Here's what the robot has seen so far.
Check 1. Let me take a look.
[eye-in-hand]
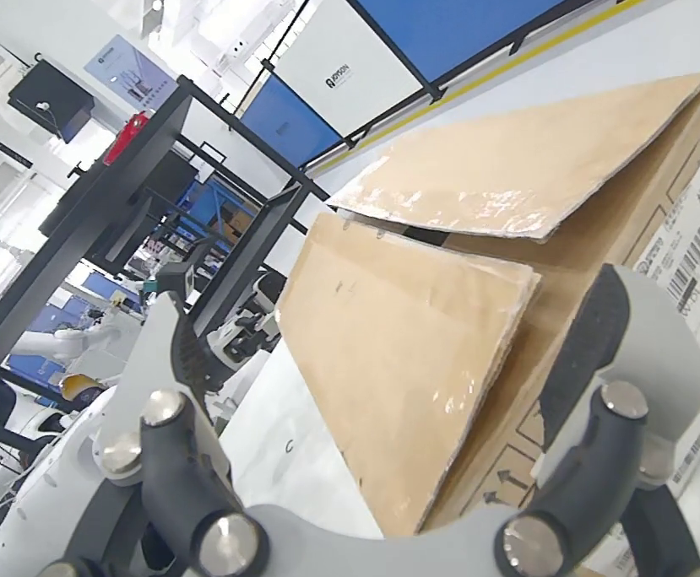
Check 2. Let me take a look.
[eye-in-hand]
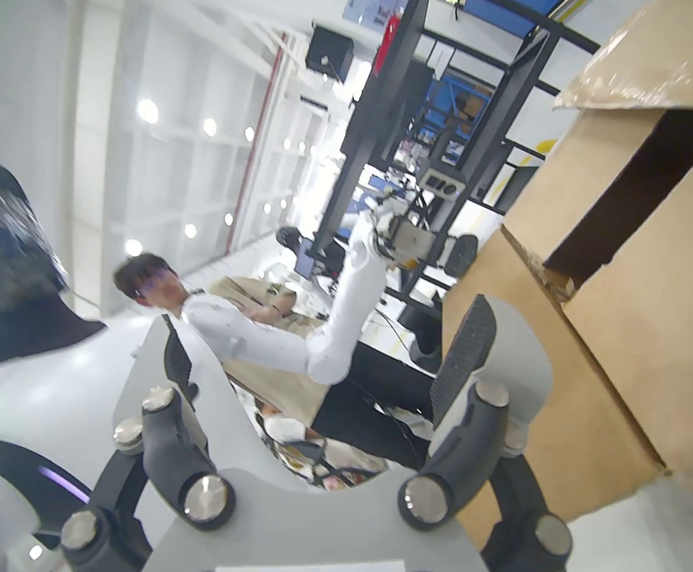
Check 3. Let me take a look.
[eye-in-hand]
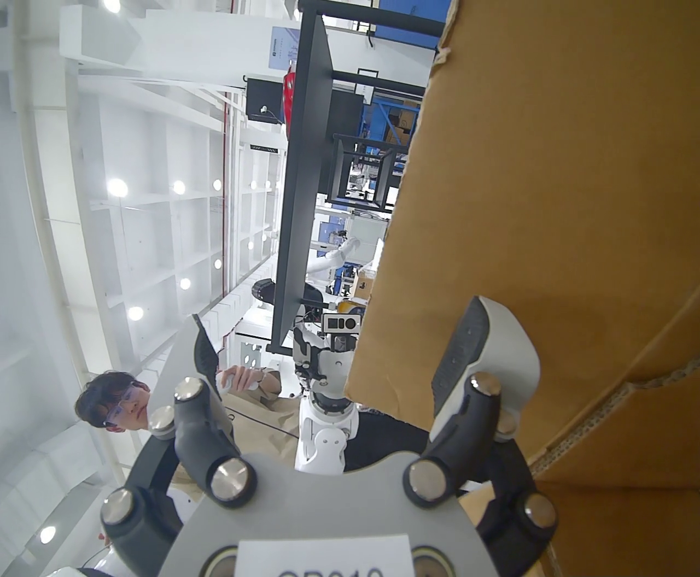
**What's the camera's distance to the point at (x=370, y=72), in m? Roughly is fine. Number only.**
3.2

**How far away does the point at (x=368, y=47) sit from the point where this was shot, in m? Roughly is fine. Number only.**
3.1

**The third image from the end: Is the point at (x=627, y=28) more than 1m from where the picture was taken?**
Yes

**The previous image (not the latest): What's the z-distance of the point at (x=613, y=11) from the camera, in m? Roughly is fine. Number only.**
1.8

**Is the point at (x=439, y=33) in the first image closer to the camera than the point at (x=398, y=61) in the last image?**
Yes

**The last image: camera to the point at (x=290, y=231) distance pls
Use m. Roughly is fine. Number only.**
0.6

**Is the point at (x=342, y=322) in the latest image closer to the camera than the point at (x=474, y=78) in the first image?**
Yes

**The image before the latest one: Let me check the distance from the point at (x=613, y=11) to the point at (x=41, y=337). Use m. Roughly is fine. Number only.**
3.3

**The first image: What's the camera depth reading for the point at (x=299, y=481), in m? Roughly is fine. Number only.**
0.5

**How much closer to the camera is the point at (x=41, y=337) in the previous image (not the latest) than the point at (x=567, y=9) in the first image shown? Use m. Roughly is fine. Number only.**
1.6

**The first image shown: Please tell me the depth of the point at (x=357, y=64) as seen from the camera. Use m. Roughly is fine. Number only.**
3.2

